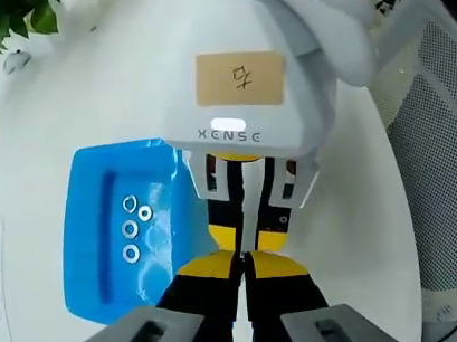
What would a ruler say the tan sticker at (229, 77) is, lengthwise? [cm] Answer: 2.5 cm
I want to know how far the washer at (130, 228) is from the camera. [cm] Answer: 21.5 cm
